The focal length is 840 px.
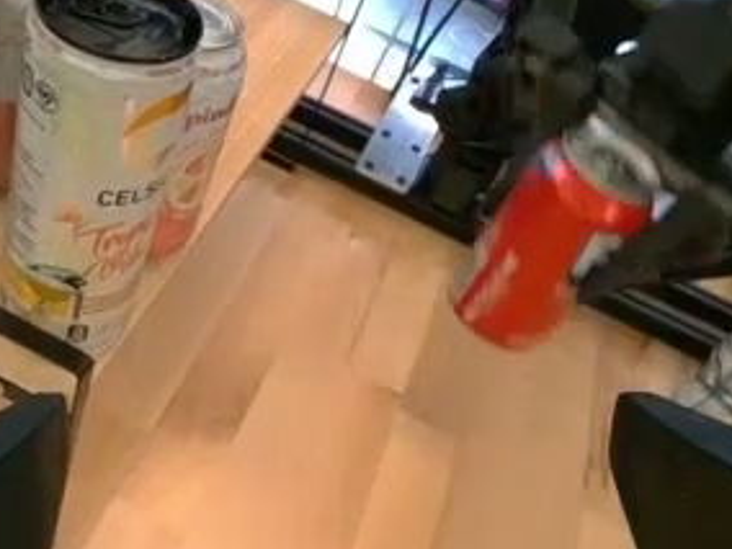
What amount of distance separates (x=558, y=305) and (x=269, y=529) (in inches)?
8.28

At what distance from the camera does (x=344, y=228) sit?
0.697 metres

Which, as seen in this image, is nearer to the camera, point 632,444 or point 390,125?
point 632,444

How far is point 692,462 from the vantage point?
9.3cm

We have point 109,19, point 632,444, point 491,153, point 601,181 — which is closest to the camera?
point 632,444

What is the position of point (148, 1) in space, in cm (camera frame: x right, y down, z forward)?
(-7.1, -8.9, 26.6)

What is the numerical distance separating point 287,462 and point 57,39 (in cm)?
34.6

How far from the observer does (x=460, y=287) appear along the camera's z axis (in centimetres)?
50.2

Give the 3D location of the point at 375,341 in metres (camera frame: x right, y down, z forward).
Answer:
(0.005, 0.050, 0.627)

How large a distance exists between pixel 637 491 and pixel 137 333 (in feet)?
1.584

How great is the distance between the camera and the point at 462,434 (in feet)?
1.965

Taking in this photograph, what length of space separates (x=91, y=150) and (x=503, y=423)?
1.411 ft

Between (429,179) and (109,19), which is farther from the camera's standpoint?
(429,179)

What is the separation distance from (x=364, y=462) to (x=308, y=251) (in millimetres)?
188

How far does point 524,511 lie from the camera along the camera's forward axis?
0.575 metres

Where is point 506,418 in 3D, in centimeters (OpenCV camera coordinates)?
(10.0, 10.5, 62.5)

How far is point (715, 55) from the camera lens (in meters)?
0.418

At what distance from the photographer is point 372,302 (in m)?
0.654

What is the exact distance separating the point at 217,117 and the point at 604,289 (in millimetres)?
225

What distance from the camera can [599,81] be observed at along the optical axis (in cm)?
45.8

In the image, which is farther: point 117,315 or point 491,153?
point 491,153

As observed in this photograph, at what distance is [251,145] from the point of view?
0.490 m

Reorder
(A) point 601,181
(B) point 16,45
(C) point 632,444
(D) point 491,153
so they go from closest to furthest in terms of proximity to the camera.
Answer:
(C) point 632,444, (B) point 16,45, (A) point 601,181, (D) point 491,153
